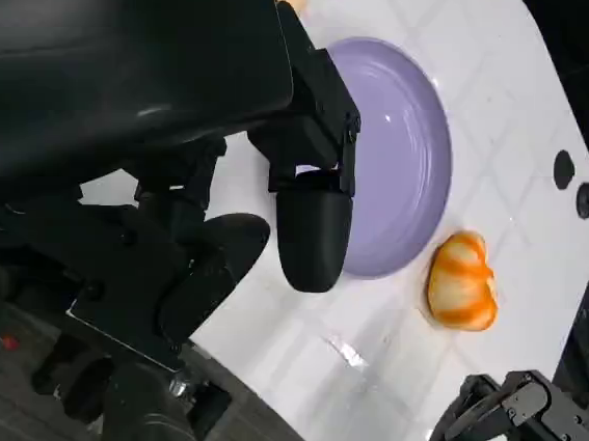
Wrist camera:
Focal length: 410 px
Check: point x=411, y=66 nearer than 0.51 m to camera?
Yep.
In this picture, how far from the camera is point x=320, y=313 (m)?
Maybe 0.343 m.
ok so point x=564, y=162 and point x=387, y=320, which one is further away from the camera in this shot
Point x=564, y=162, I'd say.
Between point x=284, y=419 and point x=445, y=241, which is at greater depth?
Probably point x=445, y=241.
